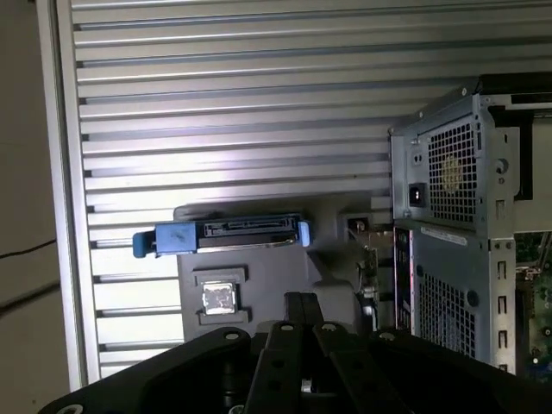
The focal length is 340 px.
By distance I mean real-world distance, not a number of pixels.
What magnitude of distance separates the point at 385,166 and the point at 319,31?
16.4cm

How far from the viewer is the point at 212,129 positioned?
37.4 cm

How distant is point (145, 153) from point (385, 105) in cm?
27.0

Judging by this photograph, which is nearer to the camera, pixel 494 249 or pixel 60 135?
pixel 494 249

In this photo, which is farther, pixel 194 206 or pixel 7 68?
pixel 7 68

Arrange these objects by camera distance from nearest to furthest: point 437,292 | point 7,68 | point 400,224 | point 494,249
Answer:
point 494,249, point 437,292, point 400,224, point 7,68

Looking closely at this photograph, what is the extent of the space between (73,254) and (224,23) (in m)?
0.306

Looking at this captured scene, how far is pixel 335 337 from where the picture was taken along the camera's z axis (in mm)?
108

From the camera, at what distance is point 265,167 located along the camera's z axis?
376mm

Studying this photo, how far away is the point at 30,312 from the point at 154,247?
4.148ft

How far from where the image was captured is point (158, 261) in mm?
380

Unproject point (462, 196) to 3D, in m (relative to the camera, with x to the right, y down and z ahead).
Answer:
(0.145, -0.012, 0.264)

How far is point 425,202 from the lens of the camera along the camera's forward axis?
322 mm

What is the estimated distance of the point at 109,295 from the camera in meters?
0.381

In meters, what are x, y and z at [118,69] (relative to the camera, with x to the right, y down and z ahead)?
(-0.173, -0.155, 0.369)

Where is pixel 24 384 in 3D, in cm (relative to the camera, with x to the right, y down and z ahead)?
(-88.5, 60.8, 118.5)

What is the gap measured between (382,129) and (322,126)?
6.7cm

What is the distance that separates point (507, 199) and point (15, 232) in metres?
1.410

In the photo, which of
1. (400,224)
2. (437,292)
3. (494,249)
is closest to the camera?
(494,249)

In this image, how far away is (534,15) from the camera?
14.53 inches

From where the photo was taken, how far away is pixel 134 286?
0.381m

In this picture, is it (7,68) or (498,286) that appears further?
(7,68)

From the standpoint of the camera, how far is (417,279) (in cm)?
31.7
